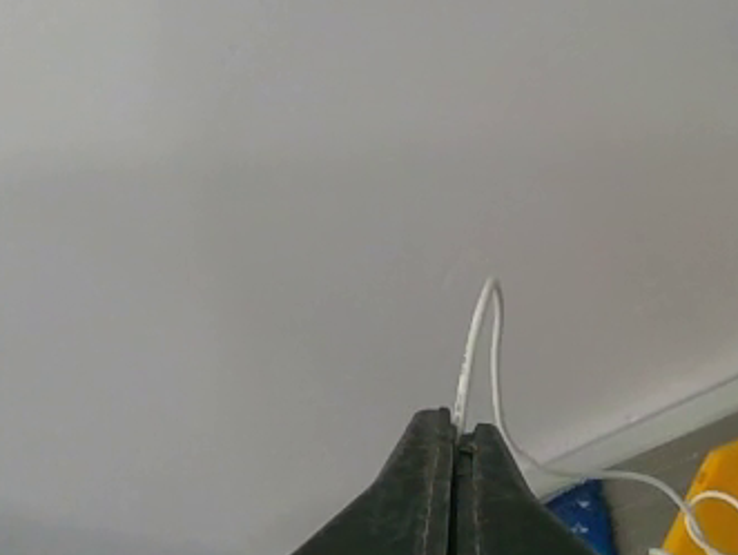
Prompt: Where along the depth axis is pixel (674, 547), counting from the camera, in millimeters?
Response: Somewhere near 491 mm.

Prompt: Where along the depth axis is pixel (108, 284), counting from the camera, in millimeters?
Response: Somewhere near 584 mm.

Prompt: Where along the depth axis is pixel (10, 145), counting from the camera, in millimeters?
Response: Somewhere near 506 mm.

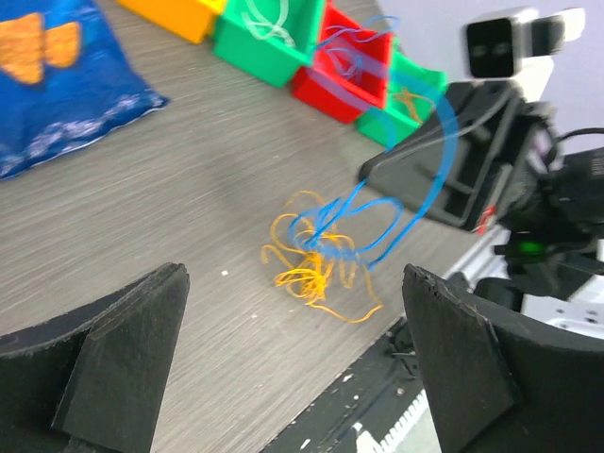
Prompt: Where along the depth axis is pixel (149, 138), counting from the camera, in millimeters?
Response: Somewhere near 420 mm.

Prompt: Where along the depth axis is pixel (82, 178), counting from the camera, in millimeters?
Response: Somewhere near 376 mm.

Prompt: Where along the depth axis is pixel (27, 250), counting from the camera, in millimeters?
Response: Somewhere near 339 mm.

